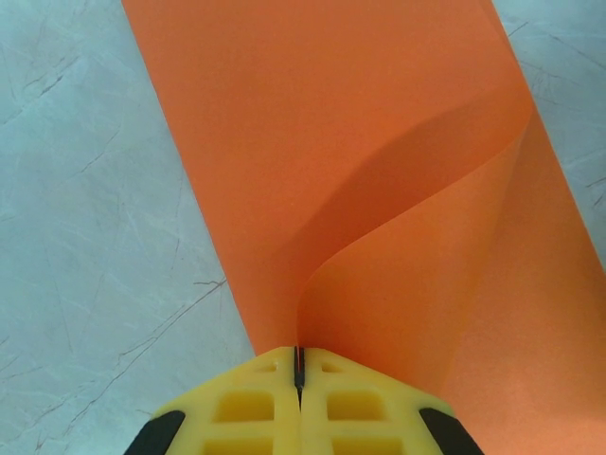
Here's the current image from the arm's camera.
### Quick one: depth of the surface at (309,89)?
Roughly 4.1 inches

### Camera distance of the surface at (167,319)?
Roughly 4.3 inches

### If I'm looking through this camera, how far away is the surface at (455,69)?
Roughly 3.9 inches

### I want to know how far the surface at (454,14) is from the camera.
Roughly 3.9 inches

### In this image, is the surface at (527,198) over 2 inches away from the camera?
Yep

### What's the distance from my viewpoint to the surface at (98,118)?
Roughly 4.4 inches

